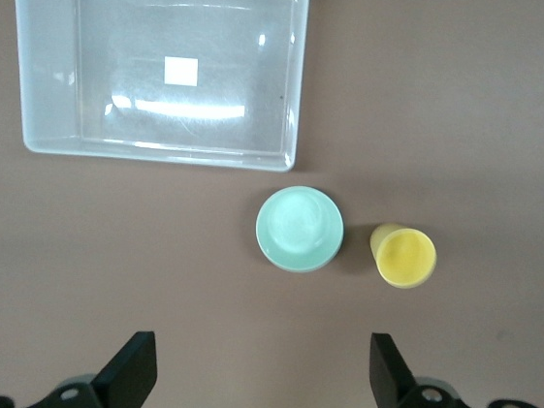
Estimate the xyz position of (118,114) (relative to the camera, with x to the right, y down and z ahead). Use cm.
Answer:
(-21.6, -12.6, 54.0)

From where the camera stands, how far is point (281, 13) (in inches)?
20.08

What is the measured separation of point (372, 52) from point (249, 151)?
0.218 metres

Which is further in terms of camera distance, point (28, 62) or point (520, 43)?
point (520, 43)

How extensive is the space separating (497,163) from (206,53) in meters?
0.445

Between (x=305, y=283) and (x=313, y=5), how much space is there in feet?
1.300

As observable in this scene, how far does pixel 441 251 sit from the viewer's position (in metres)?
0.561

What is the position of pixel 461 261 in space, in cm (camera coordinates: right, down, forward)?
(29.1, 8.8, 56.3)

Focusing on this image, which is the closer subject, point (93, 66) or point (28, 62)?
point (28, 62)

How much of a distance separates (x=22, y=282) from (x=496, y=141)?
0.742m

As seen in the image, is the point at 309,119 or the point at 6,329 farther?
the point at 6,329

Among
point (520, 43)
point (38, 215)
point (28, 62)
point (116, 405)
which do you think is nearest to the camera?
point (116, 405)

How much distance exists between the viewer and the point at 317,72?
1.712ft

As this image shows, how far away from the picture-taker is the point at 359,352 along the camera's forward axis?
0.594 metres

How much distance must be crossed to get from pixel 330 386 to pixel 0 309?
0.539 meters

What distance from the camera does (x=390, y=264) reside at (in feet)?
1.645

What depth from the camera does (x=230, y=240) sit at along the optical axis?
0.568 meters

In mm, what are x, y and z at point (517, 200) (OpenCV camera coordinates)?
(366, -6, 544)

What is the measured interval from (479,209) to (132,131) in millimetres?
521

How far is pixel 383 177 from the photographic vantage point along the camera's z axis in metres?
0.545

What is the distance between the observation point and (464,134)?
0.530 metres

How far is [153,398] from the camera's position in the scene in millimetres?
618

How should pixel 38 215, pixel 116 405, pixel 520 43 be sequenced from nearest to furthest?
1. pixel 116 405
2. pixel 520 43
3. pixel 38 215
